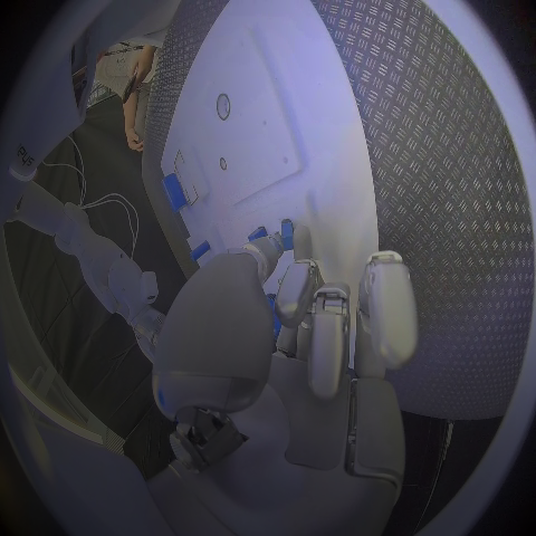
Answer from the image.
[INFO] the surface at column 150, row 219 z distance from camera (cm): 83.9
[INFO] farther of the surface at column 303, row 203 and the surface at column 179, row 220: surface at column 179, row 220
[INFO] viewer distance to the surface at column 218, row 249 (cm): 25.3
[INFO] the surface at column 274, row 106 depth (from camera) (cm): 8.9
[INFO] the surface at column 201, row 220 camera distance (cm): 25.9
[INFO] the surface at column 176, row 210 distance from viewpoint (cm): 24.9
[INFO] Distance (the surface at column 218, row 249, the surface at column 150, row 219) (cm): 97.3
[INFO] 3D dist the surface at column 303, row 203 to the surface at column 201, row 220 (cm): 21.1
